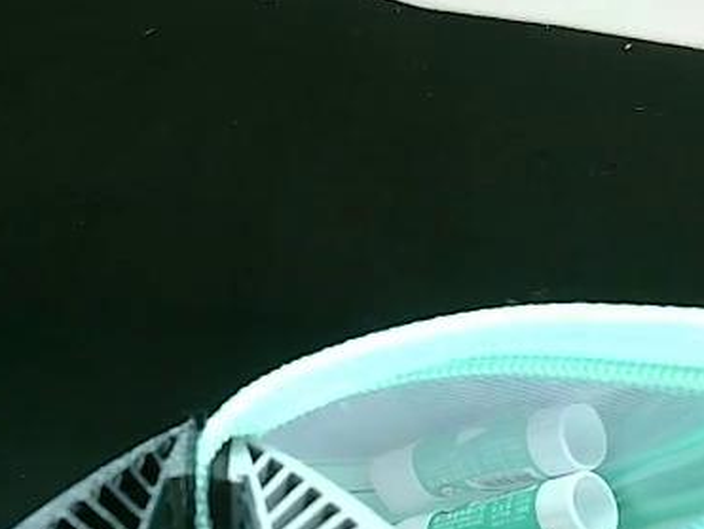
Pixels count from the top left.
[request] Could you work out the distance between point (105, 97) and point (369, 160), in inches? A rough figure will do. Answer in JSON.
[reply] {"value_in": 5}
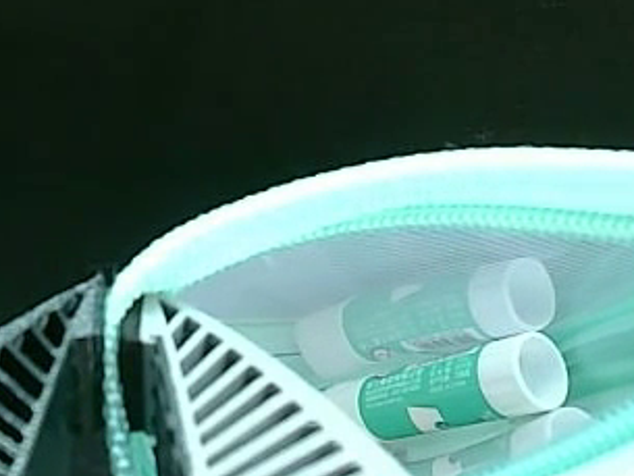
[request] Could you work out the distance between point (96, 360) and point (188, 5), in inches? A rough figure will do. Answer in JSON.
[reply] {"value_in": 9}
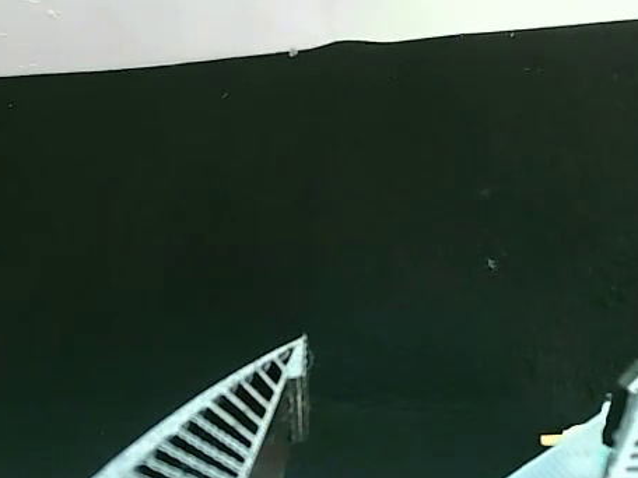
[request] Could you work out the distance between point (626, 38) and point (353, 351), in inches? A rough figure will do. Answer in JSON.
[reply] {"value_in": 13}
